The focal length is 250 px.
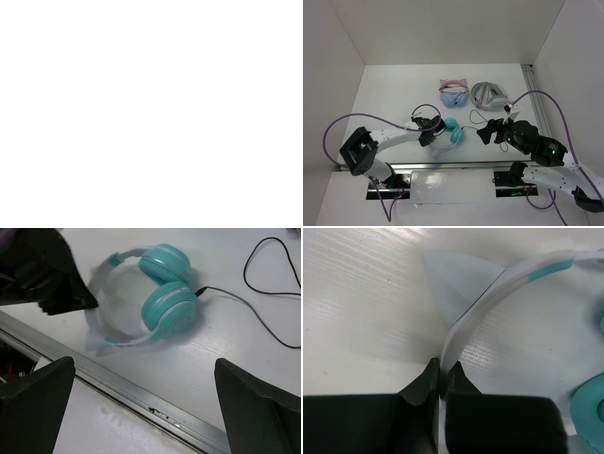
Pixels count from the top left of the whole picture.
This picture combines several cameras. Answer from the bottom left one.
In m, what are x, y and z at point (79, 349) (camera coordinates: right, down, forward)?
(-0.139, 0.016, 0.490)

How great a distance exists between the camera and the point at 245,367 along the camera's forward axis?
1.198 ft

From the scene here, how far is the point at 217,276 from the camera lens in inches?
16.06

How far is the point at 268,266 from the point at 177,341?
0.184 m

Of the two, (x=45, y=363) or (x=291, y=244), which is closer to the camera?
(x=291, y=244)

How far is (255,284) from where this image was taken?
38.1cm

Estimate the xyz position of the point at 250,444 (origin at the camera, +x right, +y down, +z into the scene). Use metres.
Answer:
(0.038, 0.039, 0.095)

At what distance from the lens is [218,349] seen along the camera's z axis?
38.6 centimetres

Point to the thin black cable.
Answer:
[287, 293]

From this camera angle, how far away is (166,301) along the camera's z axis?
1.207 feet

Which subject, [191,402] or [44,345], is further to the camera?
[44,345]

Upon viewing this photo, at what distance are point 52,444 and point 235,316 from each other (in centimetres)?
33.0

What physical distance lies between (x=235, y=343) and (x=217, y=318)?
0.050 meters

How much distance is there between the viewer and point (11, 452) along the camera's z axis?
8.6 cm

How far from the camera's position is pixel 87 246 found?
0.535 metres

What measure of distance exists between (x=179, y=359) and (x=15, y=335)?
388 mm

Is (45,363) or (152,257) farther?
(45,363)

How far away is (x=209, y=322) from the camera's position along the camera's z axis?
0.399m
